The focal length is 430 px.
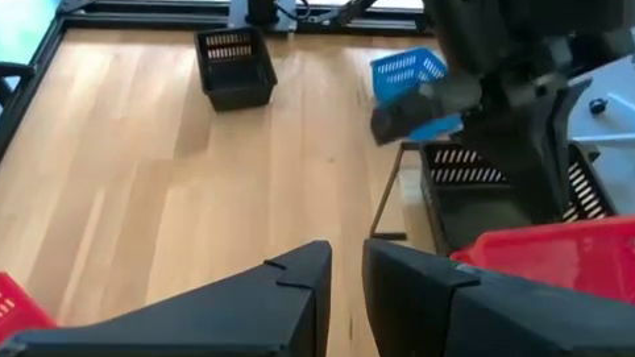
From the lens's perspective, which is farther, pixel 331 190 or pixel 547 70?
pixel 331 190

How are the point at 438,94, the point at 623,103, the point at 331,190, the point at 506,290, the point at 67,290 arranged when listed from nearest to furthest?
the point at 506,290 < the point at 438,94 < the point at 67,290 < the point at 331,190 < the point at 623,103

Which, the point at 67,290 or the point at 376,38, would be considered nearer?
the point at 67,290

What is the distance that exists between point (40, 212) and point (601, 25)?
0.610m

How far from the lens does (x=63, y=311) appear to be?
1.528 ft

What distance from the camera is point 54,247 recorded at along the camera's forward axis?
513 millimetres

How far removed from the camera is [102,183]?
0.575 meters

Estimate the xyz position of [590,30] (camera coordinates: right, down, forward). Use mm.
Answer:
(129, -70, 207)

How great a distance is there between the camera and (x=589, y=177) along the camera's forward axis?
1.263 ft

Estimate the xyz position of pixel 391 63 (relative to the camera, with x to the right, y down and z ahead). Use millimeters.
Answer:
(118, -183, 691)

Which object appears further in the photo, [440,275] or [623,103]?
[623,103]

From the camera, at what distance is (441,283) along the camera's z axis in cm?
6.6

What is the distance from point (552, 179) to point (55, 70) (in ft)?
2.489

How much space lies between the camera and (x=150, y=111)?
664 mm

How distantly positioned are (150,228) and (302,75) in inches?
14.35

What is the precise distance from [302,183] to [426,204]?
0.229m

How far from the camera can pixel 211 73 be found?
716mm

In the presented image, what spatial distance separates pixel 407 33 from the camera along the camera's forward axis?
821mm

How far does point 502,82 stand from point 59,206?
54.7 cm

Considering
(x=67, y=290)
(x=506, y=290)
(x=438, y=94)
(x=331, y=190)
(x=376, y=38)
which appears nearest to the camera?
(x=506, y=290)

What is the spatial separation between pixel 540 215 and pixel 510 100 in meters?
0.077

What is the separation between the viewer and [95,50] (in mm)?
745

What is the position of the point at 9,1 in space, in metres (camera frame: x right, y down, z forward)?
(-1.631, -0.936, 2.206)
